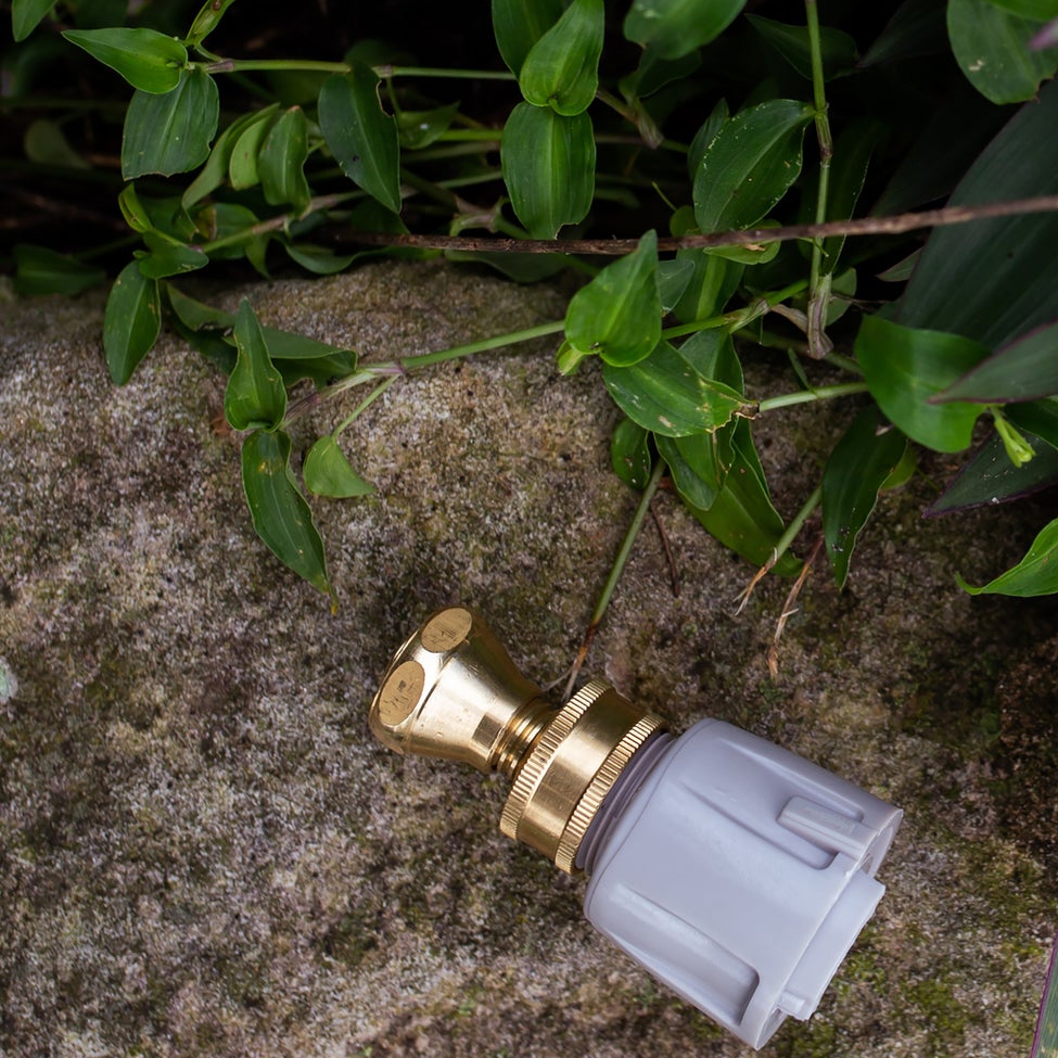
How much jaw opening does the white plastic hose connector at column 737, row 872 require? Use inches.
Maybe 2.0 inches.

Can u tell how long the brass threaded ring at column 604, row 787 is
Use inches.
It's 1.3 inches long.

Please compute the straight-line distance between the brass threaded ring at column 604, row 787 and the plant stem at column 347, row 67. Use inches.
About 5.9 inches.

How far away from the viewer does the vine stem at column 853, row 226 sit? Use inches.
Roughly 12.4 inches.

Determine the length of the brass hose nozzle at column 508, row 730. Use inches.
Roughly 1.9 inches.

